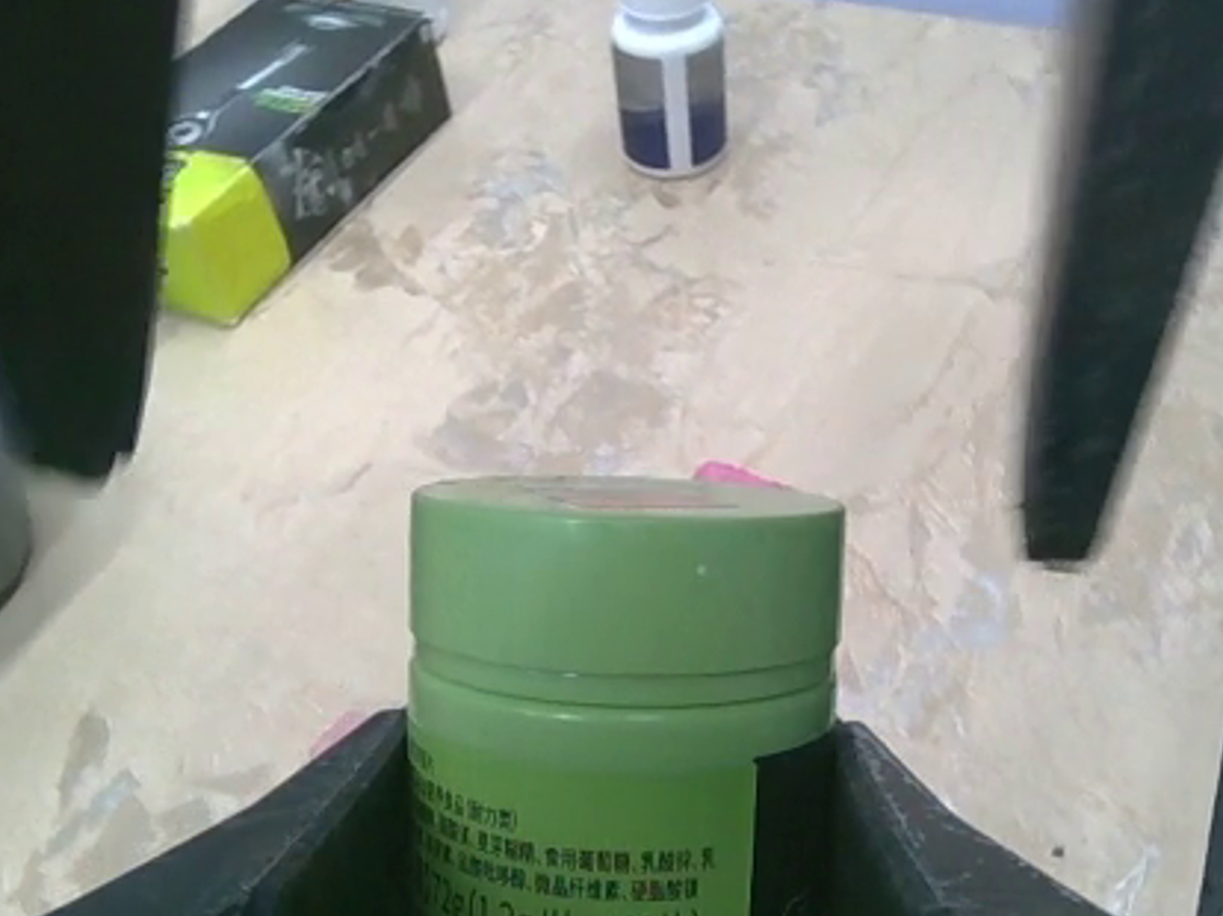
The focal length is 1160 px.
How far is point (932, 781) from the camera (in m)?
0.341
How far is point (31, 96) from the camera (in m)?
0.103
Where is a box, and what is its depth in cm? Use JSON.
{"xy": [296, 134], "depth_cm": 49.3}
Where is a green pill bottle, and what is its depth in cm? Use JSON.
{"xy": [621, 814], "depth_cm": 11.3}
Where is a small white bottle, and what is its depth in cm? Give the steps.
Pixel: (666, 60)
Endpoints: (612, 65), (725, 65)
Apparent span = 725 - 612 = 113 px
Real span ≈ 5.0 cm
Distance from the camera = focal length * real span / apparent span = 1160 * 5.0 / 113 = 51.3 cm
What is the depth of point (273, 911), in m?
0.090
